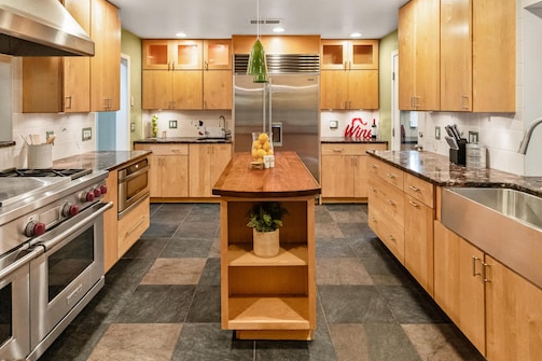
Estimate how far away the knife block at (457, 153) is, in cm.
307.4
